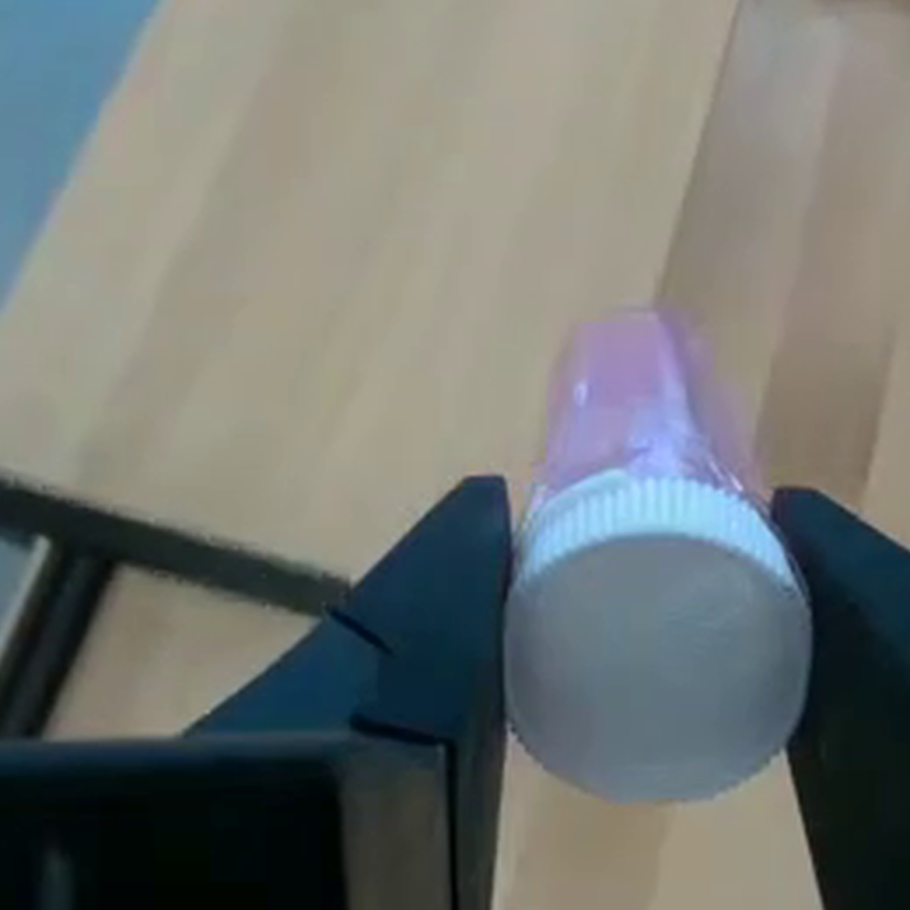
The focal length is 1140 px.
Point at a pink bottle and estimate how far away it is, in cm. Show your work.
Pixel: (635, 530)
Opposite edges: (519, 558), (789, 558)
Span in pixels = 789 - 519 = 270 px
Physical span ~ 2.1 cm
Depth = focal length * physical span / span in pixels = 1140 * 2.1 / 270 = 8.9 cm
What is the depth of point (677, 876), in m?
0.41
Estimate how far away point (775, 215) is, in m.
0.51
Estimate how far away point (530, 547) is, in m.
0.09
